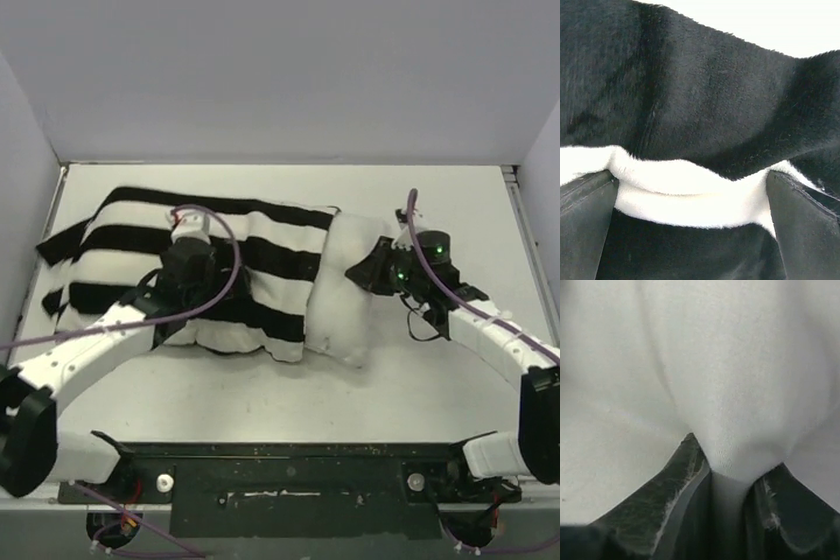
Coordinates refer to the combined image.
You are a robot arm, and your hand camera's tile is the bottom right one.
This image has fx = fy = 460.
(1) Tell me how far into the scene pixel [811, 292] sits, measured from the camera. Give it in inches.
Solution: It's roughly 6 inches from the lens.
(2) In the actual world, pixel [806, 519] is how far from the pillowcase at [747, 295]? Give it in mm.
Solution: It comes to 87 millimeters.
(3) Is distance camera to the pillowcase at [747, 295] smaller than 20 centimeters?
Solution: yep
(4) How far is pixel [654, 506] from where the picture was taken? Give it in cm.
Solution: About 9 centimeters.
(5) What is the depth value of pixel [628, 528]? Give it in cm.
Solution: Approximately 8 centimeters.
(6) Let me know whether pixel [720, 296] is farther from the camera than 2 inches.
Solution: yep
